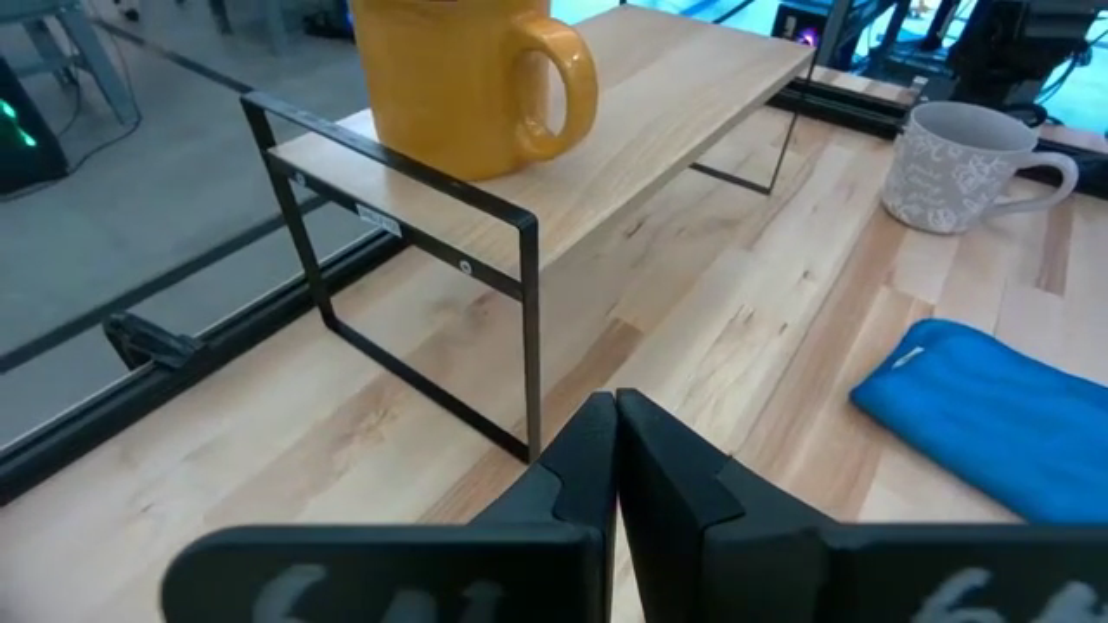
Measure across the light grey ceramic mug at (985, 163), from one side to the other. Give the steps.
Real size ≈ 11.6 cm
Edge pixels: (967, 229), (1000, 113)
Size in the image = √((1000 − 967)² + (229 − 113)²) = 121 px
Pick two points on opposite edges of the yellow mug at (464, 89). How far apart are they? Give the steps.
Real size ≈ 11.7 cm
Edge pixels: (369, 89), (598, 89)
Size in the image = 598 − 369 = 229 px
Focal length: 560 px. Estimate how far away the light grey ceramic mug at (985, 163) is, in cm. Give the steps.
Depth = focal length × real size ÷ size in the image = 560 × 11.6 ÷ 121 = 53.7 cm
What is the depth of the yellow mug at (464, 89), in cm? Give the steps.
Depth = focal length × real size ÷ size in the image = 560 × 11.7 ÷ 229 = 28.6 cm
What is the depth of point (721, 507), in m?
0.061
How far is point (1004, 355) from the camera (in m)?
0.414
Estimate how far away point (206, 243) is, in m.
1.868
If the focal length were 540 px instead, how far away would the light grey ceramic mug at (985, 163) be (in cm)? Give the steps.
Depth = focal length × real size ÷ size in the image = 540 × 11.6 ÷ 121 = 51.8 cm
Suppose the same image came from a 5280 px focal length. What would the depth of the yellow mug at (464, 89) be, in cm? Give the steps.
Depth = focal length × real size ÷ size in the image = 5280 × 11.7 ÷ 229 = 269.8 cm
